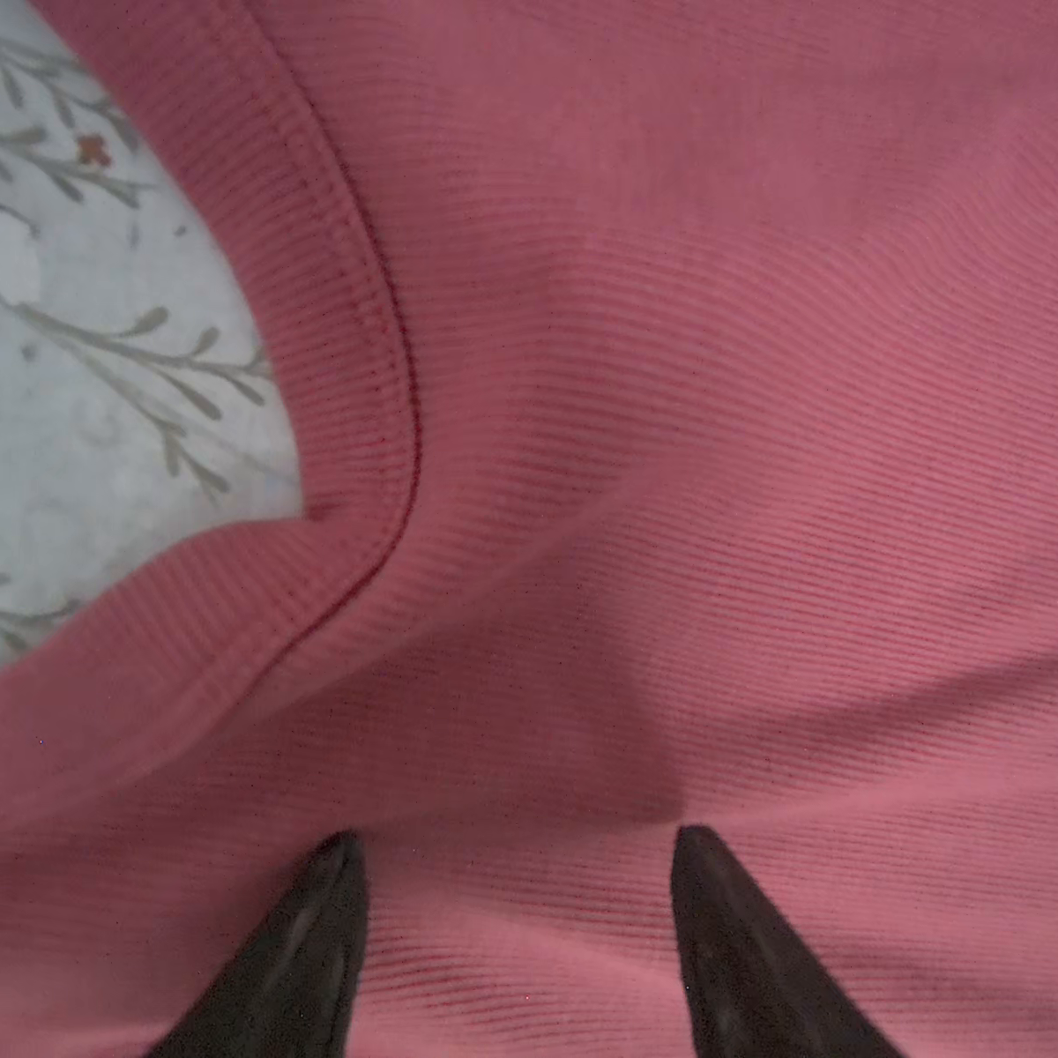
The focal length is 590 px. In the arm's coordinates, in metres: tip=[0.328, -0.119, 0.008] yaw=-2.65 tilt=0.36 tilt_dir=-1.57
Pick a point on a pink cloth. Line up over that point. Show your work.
Pink cloth: pixel (849, 361)
Where the gripper would land: (521, 858)
Offset right in the picture ≈ 0.047 m
Offset up in the picture ≈ 0.073 m
Picture right, in the arm's axes = (cos(yaw), sin(yaw)) = (cos(-2.65), sin(-2.65)) = (-0.882, -0.472)
Picture up, in the arm's axes = (-sin(yaw), cos(yaw)) = (0.472, -0.882)
Move = offset right × picture right + offset up × picture up = 0.047 × (-0.882, -0.472) + 0.073 × (0.472, -0.882) = (-0.007, -0.087) m
New position = tip + move = (0.328, -0.119) + (-0.007, -0.087) = (0.321, -0.206) m
Length of the move = √((-0.007)² + (-0.087)²) = 0.087 m
Already lined up (within 0.02 m)? 0.087 ≥ 0.02, so no
